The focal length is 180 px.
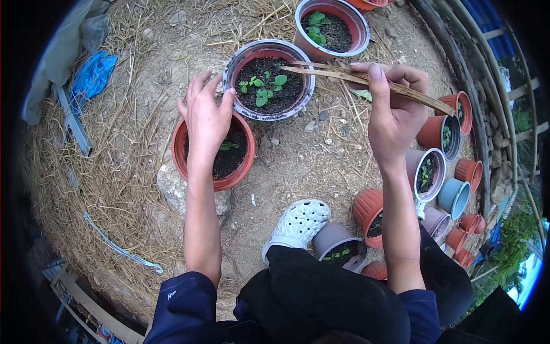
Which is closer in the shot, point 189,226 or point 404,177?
point 404,177

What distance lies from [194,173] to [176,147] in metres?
0.125

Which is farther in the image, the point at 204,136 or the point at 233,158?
the point at 233,158

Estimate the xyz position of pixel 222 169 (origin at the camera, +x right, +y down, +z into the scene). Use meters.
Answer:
(-0.140, -0.016, 0.381)

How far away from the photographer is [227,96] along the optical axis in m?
0.274

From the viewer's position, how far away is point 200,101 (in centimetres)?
23.2

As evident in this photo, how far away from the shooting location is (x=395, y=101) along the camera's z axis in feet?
0.544

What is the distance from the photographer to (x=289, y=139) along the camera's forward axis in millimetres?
487

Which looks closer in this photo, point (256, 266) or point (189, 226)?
point (189, 226)

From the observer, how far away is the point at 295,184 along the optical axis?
0.528m

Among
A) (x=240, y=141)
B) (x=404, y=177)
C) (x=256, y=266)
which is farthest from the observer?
(x=256, y=266)

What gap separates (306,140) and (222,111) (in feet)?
0.935

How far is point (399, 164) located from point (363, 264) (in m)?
0.710

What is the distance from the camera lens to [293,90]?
0.346 m

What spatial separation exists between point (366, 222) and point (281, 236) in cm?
25.1

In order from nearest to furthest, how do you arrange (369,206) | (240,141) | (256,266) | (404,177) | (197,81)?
1. (404,177)
2. (197,81)
3. (240,141)
4. (369,206)
5. (256,266)

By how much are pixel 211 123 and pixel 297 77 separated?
216 millimetres

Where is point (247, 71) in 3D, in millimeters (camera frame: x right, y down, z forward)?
(-80, -227, 326)

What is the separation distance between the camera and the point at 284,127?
471 millimetres

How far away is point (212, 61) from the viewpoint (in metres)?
0.384

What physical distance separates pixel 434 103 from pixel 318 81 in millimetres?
379

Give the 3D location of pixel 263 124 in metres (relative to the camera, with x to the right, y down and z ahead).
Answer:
(-0.056, -0.141, 0.461)

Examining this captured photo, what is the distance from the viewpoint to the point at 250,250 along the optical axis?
0.581m
